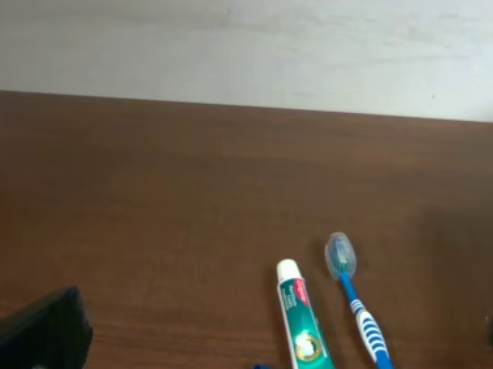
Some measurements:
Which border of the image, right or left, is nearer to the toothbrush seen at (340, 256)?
right

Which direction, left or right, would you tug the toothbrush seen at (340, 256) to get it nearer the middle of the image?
left

